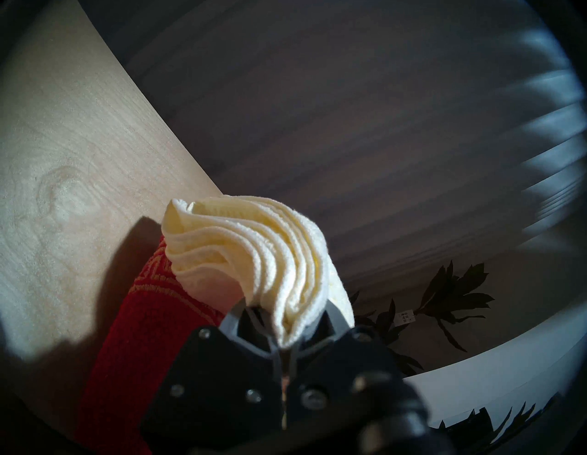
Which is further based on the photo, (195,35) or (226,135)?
(226,135)

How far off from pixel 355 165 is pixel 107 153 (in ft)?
2.879

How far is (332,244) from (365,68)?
0.819 metres

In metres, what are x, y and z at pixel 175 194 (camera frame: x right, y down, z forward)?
(-0.138, -0.038, 0.262)

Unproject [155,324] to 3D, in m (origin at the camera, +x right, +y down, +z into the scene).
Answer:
(-0.086, 0.063, 0.132)

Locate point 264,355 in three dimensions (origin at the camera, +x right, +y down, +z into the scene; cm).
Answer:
(-0.9, 4.4, 7.4)

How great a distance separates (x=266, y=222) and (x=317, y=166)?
2.779 feet

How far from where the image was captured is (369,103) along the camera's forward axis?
76.1cm

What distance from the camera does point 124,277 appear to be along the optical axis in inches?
6.64

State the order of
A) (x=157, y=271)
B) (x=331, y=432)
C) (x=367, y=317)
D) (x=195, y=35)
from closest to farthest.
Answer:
1. (x=331, y=432)
2. (x=157, y=271)
3. (x=195, y=35)
4. (x=367, y=317)

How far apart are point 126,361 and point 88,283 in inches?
2.65

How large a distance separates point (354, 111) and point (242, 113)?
406 mm

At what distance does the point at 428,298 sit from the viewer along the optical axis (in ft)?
4.092

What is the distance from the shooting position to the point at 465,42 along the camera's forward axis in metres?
0.595

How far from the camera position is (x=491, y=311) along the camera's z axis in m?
1.157

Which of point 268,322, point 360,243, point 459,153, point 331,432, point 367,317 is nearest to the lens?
point 331,432

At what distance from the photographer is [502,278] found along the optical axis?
1.251m

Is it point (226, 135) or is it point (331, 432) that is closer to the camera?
point (331, 432)

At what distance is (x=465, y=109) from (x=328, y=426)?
1.121 metres

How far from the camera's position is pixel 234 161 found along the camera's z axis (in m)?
0.892

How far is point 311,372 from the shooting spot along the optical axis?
2.45 inches

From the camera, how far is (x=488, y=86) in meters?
0.693
